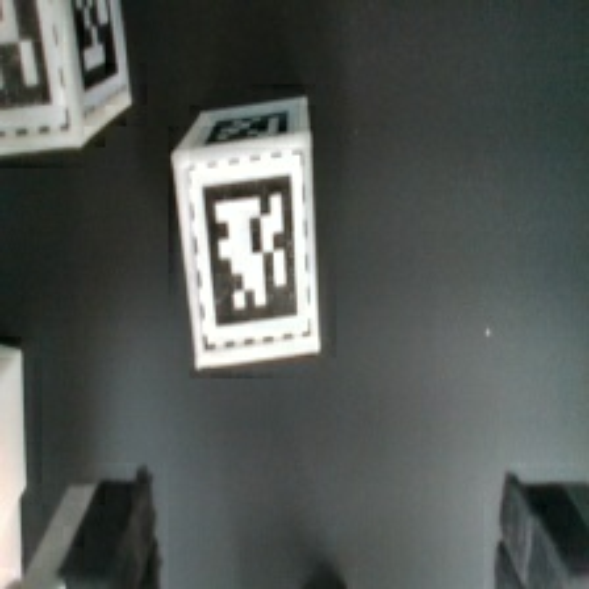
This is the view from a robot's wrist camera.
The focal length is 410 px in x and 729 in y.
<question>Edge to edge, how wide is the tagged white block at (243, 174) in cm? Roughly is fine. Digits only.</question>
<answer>3</answer>
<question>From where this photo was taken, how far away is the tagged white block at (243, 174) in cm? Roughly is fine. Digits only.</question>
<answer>9</answer>
